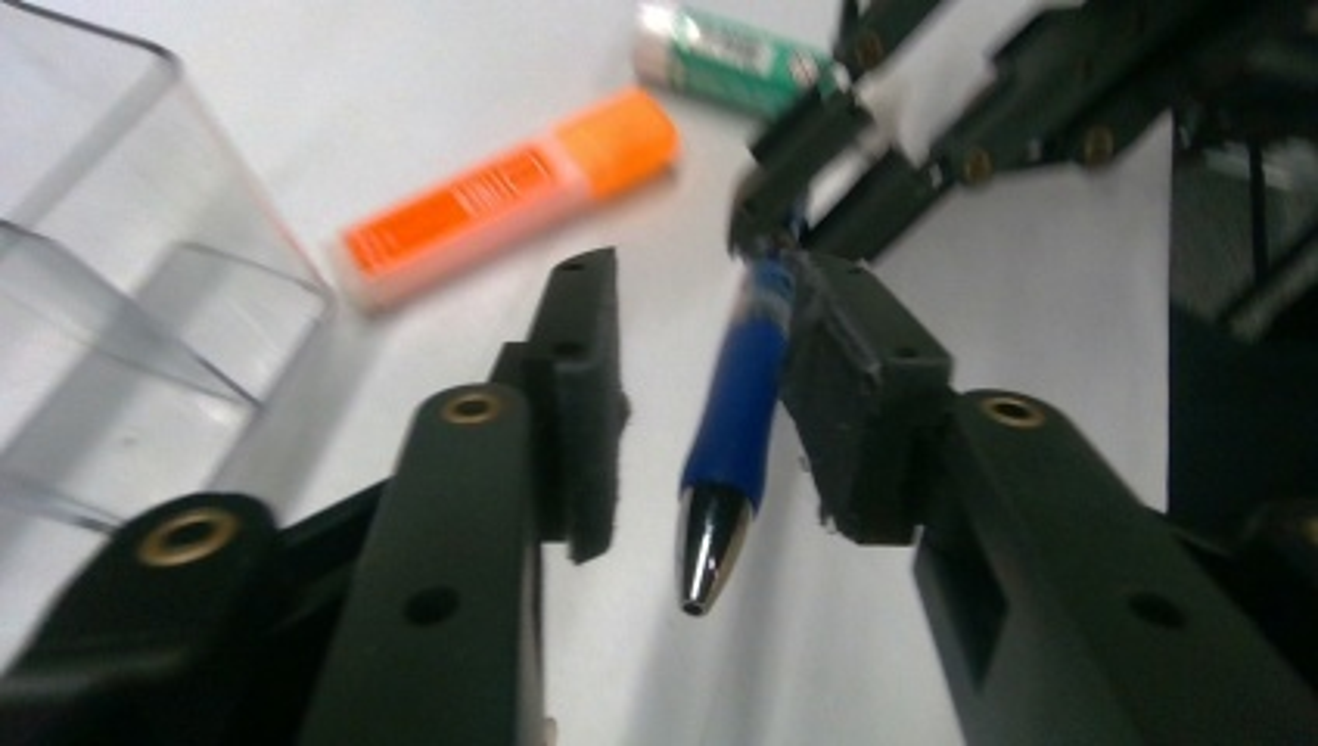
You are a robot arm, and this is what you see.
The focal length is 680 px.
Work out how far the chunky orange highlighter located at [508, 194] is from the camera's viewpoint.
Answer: 20.6 cm.
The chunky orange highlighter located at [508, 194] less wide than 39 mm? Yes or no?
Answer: Yes.
